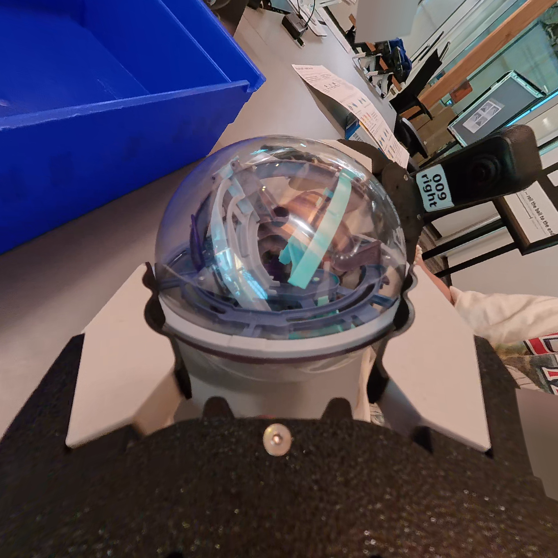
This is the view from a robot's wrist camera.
### Would you say the spot at (51, 91) is behind the spot at (73, 257), depth-wise, from the camera's view? Reply YES or NO.
YES.

### Estimate the distance that separates the spot at (289, 90) and the spot at (73, 257). [millimeters] Tell me briefly.
Taking depth into account, the spot at (289, 90) and the spot at (73, 257) are 571 mm apart.

### Checking: how far is the spot at (51, 91) from the spot at (80, 69) in millimeters? Tell me briefly.
A string stretched from the spot at (51, 91) to the spot at (80, 69) would measure 48 mm.

### Can you tell if the spot at (14, 343) is more than 83 mm away from the camera? Reply YES or NO.
YES.

### What's the as-the-crow-flies distance from the spot at (14, 343) to the spot at (272, 138) in millimeters? Tell me briefly.
The distance of the spot at (14, 343) from the spot at (272, 138) is about 184 mm.

